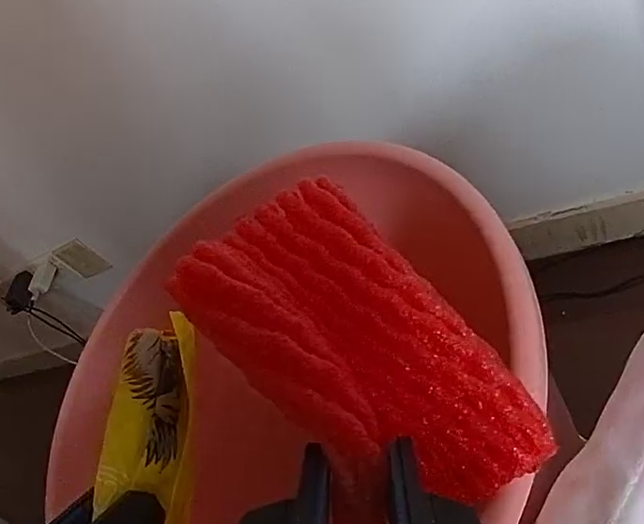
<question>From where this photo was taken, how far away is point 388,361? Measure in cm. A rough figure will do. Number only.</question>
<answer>12</answer>
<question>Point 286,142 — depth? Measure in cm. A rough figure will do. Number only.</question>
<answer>69</answer>
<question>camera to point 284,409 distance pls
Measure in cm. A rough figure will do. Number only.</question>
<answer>12</answer>
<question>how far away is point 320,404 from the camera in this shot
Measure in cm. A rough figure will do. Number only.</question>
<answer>11</answer>
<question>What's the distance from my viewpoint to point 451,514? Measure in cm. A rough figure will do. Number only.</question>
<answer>9</answer>
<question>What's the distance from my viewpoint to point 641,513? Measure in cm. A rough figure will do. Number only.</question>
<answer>12</answer>
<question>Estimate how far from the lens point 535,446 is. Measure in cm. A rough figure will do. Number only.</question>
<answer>11</answer>
